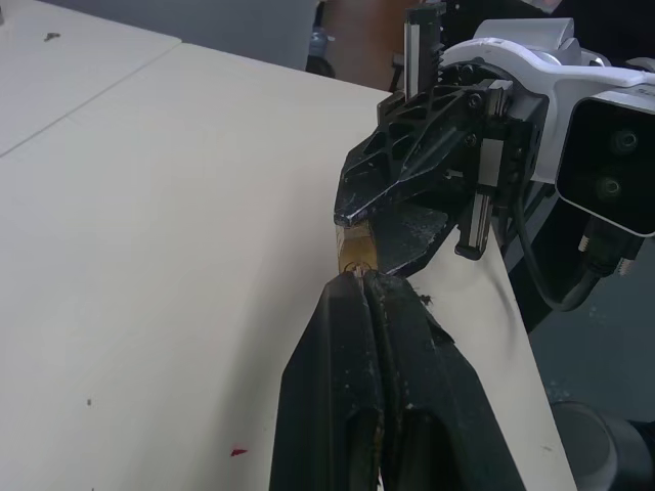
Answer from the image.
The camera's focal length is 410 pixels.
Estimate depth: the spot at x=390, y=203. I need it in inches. 4.6in
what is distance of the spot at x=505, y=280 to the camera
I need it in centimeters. 29.9cm
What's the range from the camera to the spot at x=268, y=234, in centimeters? 28.4cm
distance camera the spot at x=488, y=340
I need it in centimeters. 25.6cm
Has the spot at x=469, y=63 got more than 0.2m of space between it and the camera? no
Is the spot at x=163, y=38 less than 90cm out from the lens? yes
